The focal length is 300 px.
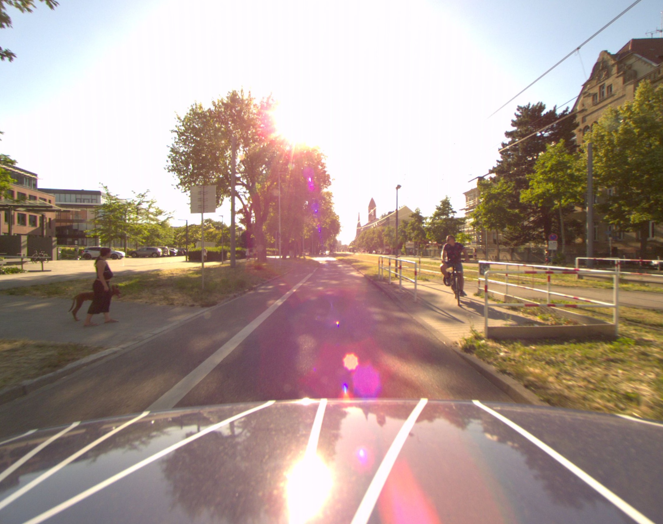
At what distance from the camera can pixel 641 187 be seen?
22473mm

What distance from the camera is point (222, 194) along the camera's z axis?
28.7 meters

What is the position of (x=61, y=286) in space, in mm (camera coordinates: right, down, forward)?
(-10419, 935, 11136)

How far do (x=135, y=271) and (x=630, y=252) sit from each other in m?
42.8

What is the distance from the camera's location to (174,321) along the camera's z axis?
24.0ft

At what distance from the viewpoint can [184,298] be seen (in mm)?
9886

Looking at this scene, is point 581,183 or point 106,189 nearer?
point 581,183

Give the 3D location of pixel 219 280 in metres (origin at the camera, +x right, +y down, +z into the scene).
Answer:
(-5.80, 0.95, 15.09)

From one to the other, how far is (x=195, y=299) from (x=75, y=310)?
299 centimetres

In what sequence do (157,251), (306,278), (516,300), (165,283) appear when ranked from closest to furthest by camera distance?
(516,300)
(165,283)
(306,278)
(157,251)

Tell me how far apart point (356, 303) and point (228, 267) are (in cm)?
1855

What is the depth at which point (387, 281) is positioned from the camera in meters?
14.0

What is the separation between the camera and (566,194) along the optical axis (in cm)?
2432

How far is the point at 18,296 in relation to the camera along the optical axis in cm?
902

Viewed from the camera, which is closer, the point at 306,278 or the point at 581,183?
the point at 306,278

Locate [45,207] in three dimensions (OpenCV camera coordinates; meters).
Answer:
(-26.51, -5.02, 26.47)

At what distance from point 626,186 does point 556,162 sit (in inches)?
269

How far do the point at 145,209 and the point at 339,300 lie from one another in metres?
59.6

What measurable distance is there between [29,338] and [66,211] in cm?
3242

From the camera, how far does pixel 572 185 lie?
23884 mm

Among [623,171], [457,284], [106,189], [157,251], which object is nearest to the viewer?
[457,284]

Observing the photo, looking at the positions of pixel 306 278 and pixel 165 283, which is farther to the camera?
pixel 306 278

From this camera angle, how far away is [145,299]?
9.51m
